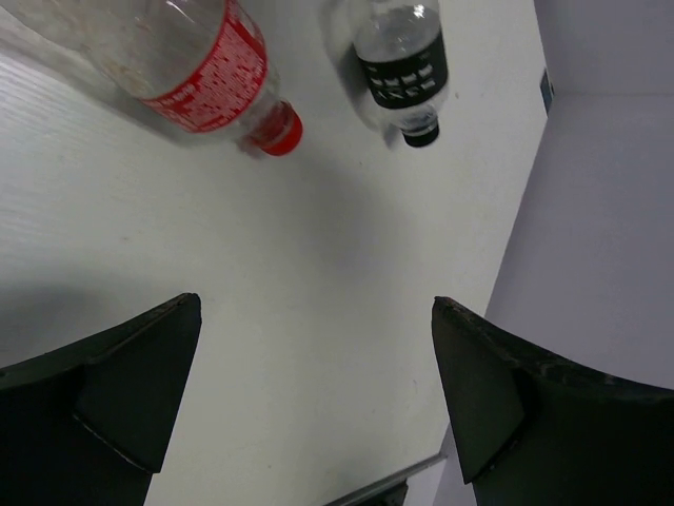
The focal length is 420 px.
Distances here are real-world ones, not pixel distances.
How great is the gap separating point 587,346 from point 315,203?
62.8cm

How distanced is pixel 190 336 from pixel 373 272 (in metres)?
0.288

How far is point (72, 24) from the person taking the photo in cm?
14.1

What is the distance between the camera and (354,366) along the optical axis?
1.412ft

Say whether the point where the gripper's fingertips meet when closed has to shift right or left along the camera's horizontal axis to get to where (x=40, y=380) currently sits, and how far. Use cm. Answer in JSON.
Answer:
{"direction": "left", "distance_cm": 4.6}

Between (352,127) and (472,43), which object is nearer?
(352,127)

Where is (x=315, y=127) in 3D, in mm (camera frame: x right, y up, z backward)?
(-10, 94, -301)

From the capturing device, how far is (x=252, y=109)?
19.4 cm

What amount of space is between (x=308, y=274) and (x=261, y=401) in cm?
10.7

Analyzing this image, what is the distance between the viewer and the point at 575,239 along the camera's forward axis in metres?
0.749

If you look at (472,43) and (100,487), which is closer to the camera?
(100,487)

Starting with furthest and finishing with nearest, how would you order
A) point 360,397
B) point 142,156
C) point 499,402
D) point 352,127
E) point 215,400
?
point 360,397
point 352,127
point 215,400
point 142,156
point 499,402

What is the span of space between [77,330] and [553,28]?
0.769 metres

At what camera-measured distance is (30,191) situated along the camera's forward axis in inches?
6.90

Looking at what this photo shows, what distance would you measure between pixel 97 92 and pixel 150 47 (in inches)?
1.89

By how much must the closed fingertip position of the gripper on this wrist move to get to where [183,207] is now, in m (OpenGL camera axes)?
(-0.077, 0.045, -0.085)

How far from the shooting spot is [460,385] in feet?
0.375

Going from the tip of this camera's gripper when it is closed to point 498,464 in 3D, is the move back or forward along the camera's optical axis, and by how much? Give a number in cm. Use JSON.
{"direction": "back", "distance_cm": 6.1}

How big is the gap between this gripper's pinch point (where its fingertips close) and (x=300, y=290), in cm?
18.4

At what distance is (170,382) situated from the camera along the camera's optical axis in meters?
0.123

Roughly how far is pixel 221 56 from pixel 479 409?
6.27 inches

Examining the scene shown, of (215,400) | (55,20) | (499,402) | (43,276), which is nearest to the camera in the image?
(499,402)

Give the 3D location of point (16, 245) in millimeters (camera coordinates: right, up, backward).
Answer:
(-135, 5, -176)

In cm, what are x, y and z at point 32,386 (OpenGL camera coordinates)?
(-4.9, -2.1, -6.8)

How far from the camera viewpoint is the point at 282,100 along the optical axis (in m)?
0.238

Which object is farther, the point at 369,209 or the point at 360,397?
the point at 360,397

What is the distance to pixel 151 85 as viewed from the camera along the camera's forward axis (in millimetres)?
168
